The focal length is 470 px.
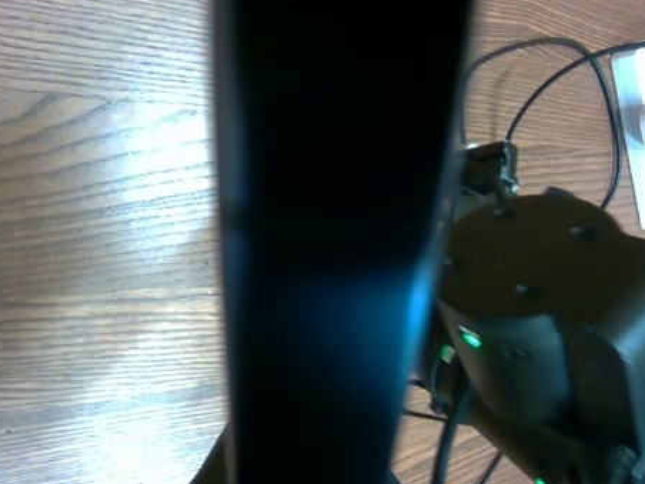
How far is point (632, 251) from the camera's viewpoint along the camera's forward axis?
139 mm

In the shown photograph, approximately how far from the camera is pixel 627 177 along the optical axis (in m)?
0.540

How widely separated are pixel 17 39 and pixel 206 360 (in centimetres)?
23.2

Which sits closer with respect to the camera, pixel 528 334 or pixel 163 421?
pixel 528 334

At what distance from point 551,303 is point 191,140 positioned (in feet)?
0.782

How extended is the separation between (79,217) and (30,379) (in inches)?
4.11

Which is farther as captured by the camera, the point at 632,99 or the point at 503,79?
the point at 632,99

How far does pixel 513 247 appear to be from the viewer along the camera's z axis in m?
0.156

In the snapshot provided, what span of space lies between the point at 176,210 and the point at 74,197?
0.205ft

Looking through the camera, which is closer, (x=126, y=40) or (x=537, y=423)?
(x=537, y=423)

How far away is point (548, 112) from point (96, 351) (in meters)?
0.448

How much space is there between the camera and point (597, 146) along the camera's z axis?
50.9cm

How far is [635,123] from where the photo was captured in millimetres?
509

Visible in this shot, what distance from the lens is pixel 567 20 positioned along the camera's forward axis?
46.3 cm

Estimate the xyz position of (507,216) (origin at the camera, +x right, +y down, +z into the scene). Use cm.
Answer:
(6.4, -0.9, 16.9)

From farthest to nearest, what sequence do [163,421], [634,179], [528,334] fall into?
1. [634,179]
2. [163,421]
3. [528,334]

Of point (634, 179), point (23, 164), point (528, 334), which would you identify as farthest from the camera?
point (634, 179)

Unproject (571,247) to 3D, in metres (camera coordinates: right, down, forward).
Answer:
(0.075, 0.002, 0.147)

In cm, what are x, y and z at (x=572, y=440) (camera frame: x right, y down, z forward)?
(8.3, 6.7, 16.2)

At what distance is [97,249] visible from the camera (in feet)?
0.916

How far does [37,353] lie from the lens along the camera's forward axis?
0.269 m

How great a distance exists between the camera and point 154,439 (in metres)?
0.312

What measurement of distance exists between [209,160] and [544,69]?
13.28 inches
